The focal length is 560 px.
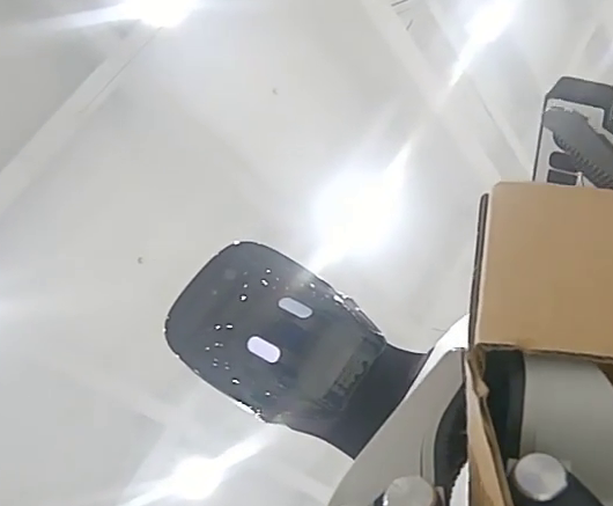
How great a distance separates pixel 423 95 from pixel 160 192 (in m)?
2.06

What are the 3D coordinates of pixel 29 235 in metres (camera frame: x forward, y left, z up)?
(3.880, 1.632, 0.094)

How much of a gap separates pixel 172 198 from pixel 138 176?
0.786 feet

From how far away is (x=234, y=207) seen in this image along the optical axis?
13.868 ft

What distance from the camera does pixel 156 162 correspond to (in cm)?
404.3

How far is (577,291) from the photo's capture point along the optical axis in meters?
0.09

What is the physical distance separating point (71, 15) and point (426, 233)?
2.71 meters

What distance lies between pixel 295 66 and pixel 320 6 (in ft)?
1.46

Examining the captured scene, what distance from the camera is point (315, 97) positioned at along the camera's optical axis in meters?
4.27

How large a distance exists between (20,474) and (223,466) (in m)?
1.31

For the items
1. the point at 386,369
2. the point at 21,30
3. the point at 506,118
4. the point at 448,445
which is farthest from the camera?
the point at 506,118

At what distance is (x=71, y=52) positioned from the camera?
12.639ft

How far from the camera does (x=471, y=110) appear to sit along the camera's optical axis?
14.988ft

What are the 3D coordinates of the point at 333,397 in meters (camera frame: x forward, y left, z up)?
(0.577, -0.029, -0.146)

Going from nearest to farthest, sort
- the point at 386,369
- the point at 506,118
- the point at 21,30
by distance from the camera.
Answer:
the point at 386,369 < the point at 21,30 < the point at 506,118

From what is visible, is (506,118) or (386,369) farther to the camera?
(506,118)

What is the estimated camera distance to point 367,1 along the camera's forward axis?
4226 millimetres

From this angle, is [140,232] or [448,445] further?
[140,232]

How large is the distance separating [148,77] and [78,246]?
1.14 metres

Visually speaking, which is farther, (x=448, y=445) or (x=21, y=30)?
(x=21, y=30)

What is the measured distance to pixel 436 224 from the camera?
4631 mm

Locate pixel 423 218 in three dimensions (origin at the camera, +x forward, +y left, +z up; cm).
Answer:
(458.4, -97.4, 31.0)

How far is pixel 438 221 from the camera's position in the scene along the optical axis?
182.43 inches
